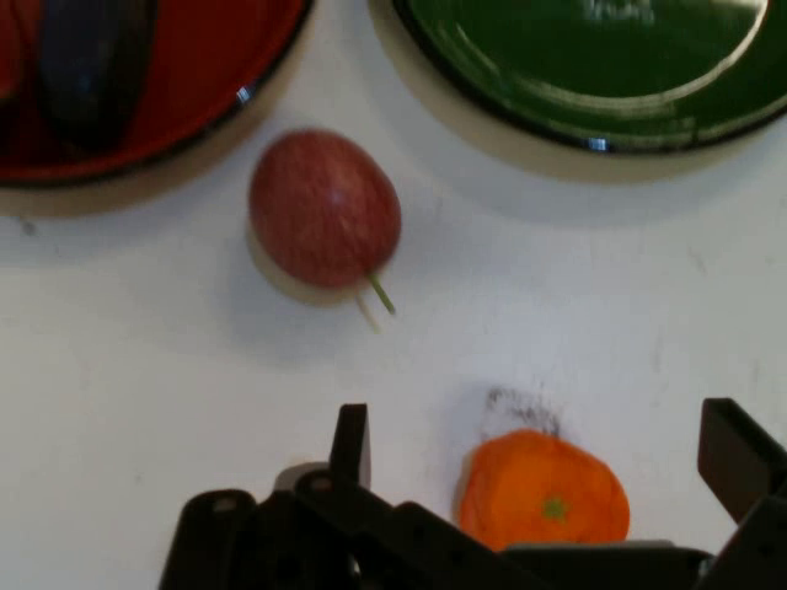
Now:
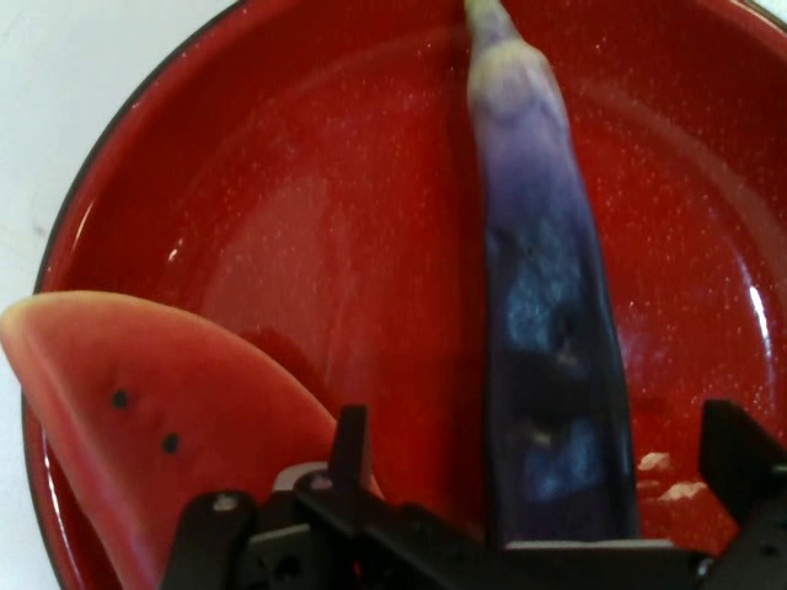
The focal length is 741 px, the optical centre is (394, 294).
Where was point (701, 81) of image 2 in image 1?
out of view
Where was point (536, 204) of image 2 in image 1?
out of view
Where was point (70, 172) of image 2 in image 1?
out of view
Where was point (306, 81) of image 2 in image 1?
out of view
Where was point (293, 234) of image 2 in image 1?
out of view
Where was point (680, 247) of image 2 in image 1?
out of view
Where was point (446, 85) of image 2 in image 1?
out of view
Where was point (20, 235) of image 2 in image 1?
out of view
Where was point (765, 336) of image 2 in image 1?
out of view
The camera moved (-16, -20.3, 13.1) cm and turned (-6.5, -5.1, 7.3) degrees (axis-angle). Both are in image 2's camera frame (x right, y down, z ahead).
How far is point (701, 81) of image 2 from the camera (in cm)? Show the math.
Match in image 1: out of view, so can't triangulate
Depth: about 21.1 cm
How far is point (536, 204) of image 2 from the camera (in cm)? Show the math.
Match in image 1: out of view, so can't triangulate
Depth: about 19.5 cm
